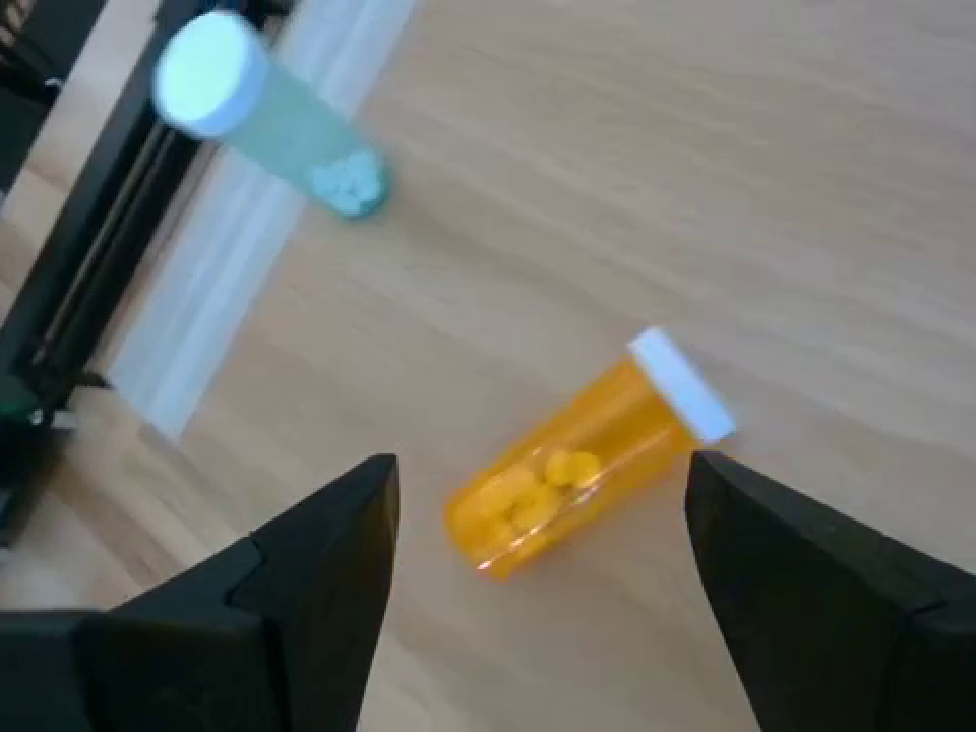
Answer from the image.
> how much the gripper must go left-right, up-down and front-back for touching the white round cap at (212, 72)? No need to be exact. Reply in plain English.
The three-part move needed to put the fingertips on the white round cap at (212, 72) is 0.07m left, 0.07m up and 0.06m forward.
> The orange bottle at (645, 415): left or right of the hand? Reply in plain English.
Relative to my fingers, the orange bottle is on my right.
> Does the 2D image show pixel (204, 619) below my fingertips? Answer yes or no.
Yes.
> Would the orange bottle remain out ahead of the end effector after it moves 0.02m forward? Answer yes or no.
Yes.
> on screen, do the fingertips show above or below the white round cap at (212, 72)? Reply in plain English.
The fingertips appear below the white round cap at (212, 72) in the image.
